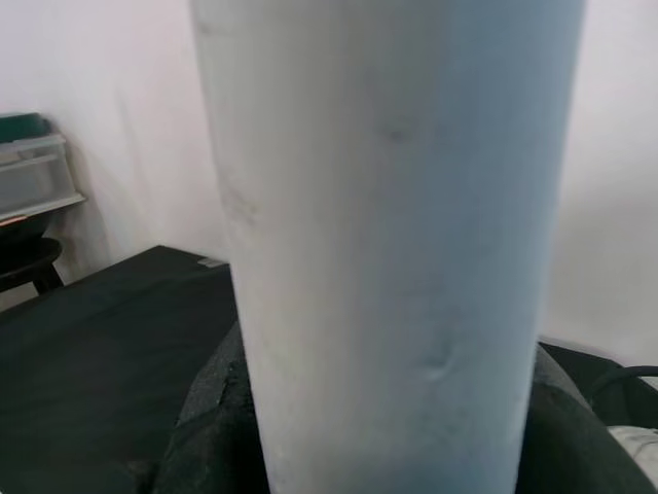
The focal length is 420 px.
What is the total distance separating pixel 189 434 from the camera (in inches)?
2.46

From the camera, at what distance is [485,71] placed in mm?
45

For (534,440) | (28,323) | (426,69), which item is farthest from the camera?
(28,323)

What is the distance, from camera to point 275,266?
56 millimetres

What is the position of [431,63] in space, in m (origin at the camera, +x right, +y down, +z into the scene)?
(0.011, -0.019, 0.044)

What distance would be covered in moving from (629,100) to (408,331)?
49.6 cm

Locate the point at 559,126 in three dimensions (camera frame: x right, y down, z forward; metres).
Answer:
(0.028, -0.015, 0.051)

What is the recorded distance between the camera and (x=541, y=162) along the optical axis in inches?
2.00

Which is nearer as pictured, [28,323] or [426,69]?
[426,69]

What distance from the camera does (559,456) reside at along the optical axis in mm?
64

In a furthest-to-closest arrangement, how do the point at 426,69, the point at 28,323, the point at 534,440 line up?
the point at 28,323 > the point at 534,440 > the point at 426,69

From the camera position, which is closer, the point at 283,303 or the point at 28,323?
the point at 283,303

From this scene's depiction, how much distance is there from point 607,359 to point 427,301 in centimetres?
58.2

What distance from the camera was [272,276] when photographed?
57 millimetres

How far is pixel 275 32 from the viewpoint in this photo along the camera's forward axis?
47 millimetres

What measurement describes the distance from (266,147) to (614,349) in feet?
1.998

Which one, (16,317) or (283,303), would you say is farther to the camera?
(16,317)

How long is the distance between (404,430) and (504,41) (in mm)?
50

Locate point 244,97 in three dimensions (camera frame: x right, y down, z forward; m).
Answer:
(-0.010, -0.018, 0.051)

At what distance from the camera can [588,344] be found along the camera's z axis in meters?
0.541

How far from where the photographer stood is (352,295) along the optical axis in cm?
5.4

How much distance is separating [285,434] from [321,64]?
4.9 cm

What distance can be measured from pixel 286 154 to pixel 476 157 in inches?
0.86
